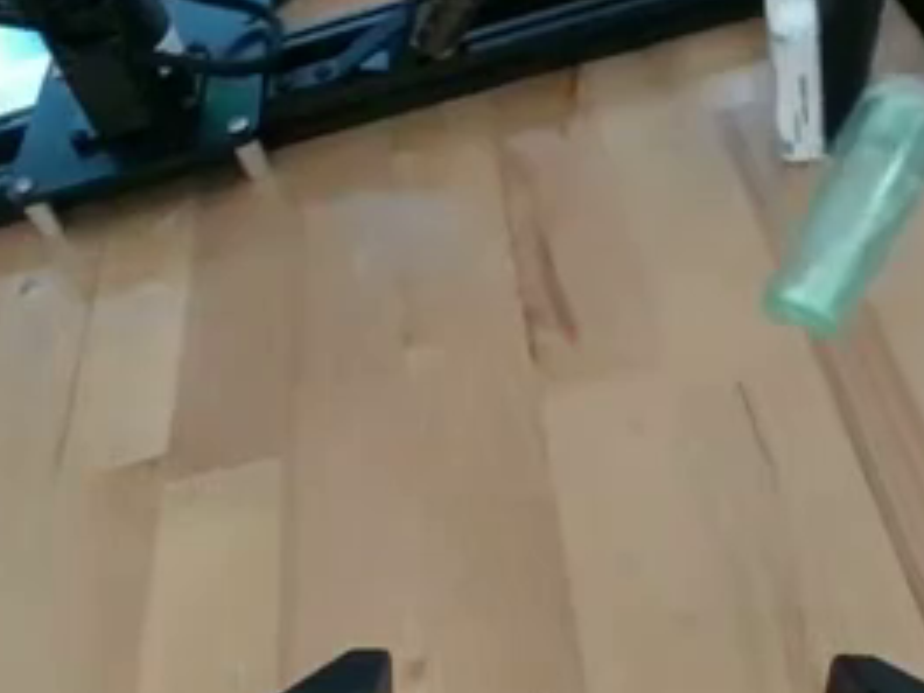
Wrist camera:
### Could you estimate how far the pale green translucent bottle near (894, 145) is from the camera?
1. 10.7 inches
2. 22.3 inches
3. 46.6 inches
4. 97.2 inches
1

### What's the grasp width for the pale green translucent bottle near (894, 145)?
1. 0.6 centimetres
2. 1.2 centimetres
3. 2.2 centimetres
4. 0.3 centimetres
3

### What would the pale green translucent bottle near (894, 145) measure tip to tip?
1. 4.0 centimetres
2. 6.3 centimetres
2

